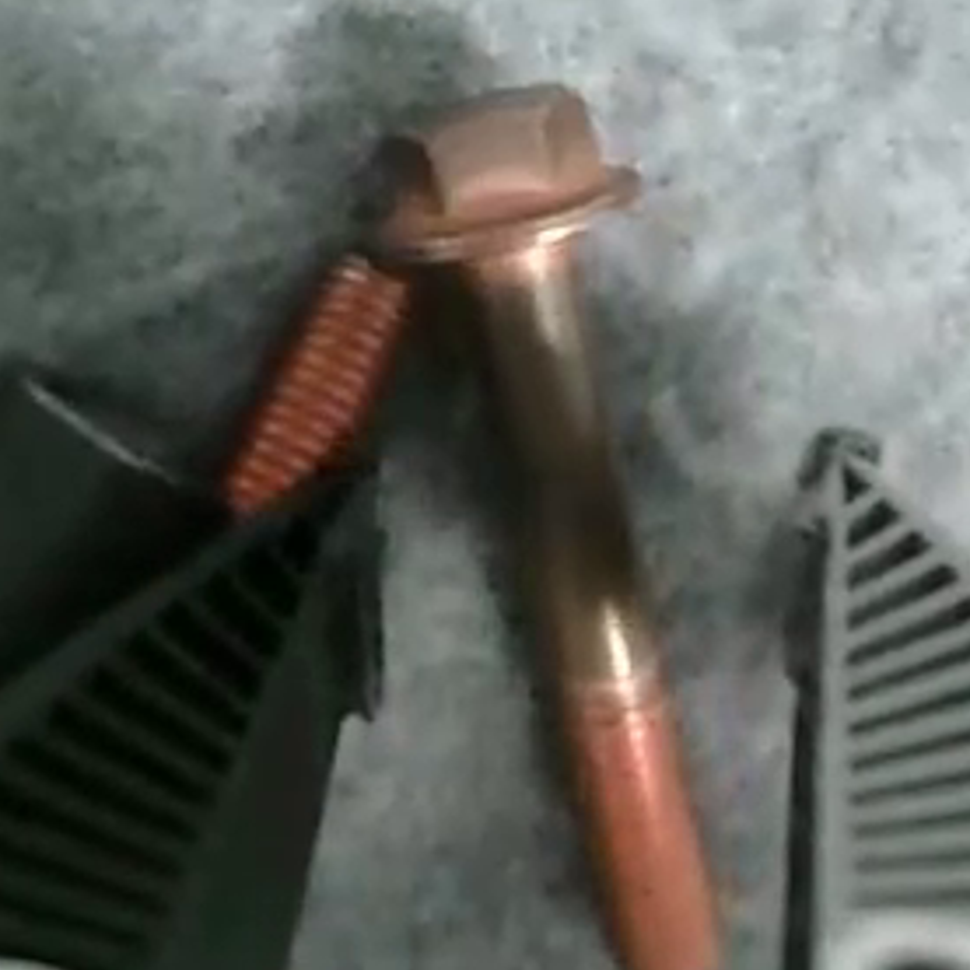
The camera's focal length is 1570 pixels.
The copper bolt at (327, 383) is how far from the camera?
11.7 centimeters
How long is the copper bolt at (327, 383) at its longest point?
2.0 centimeters
